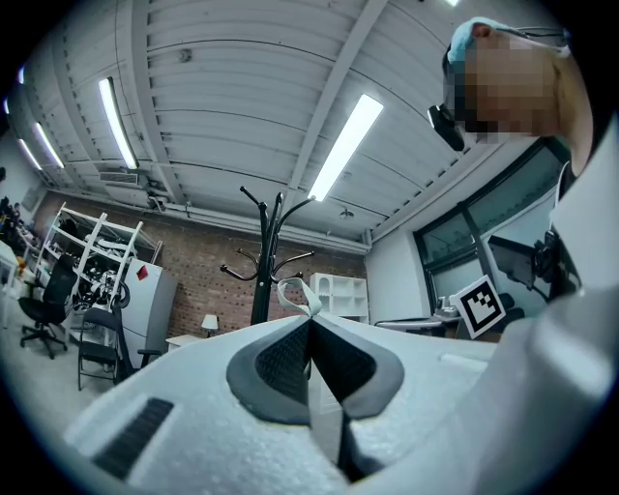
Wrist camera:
- From the camera's point of view, is point column 409, row 181 more than 10 feet away? True or false?
- False.
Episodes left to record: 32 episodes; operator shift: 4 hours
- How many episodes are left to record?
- 32 episodes
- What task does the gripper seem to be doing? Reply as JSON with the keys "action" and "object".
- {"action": "holding", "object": "pale strap or loop"}
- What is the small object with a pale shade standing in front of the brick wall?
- It looks like a small table lamp.
- I need to know which is nearer the camera, the black coat stand at column 264, row 261 or point column 398, row 168. Reply in plain English.
- Closer: the black coat stand at column 264, row 261
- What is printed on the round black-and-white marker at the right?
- The marker is square, with a blocky black-and-white pattern.
